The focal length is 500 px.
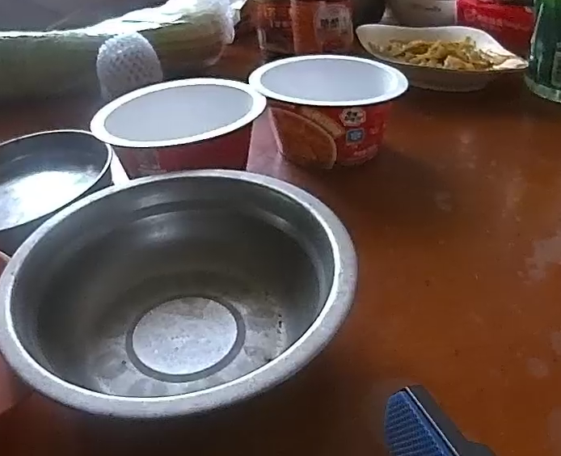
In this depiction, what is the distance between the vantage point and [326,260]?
202 mm

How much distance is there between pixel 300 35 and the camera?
0.469 meters

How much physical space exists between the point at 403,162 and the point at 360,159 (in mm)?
33

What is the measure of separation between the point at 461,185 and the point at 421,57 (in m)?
0.214

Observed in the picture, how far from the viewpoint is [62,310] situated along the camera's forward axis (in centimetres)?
20.5

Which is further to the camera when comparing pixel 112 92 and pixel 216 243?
pixel 112 92

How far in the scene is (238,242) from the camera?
24.2 centimetres

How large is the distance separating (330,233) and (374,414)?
75 mm

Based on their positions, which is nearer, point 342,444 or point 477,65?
point 342,444

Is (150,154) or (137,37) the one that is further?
(137,37)

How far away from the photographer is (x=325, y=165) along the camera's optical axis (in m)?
0.331

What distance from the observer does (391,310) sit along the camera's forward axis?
0.751 feet

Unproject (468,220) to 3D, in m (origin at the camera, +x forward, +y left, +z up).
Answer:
(0.284, -0.113, 0.005)

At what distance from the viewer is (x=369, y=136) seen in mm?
321

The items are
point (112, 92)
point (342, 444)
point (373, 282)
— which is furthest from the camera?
point (112, 92)

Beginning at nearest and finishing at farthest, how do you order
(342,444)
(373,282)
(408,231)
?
1. (342,444)
2. (373,282)
3. (408,231)

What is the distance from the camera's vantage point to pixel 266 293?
0.234m

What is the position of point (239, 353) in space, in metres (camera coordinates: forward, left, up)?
(0.208, 0.017, -0.054)

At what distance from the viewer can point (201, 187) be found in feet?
0.805

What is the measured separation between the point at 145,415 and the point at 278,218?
12.1 cm

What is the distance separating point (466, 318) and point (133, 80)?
343 mm

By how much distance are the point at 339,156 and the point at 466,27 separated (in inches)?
13.32

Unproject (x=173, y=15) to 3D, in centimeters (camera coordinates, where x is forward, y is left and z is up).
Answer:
(47.1, 10.2, 21.9)
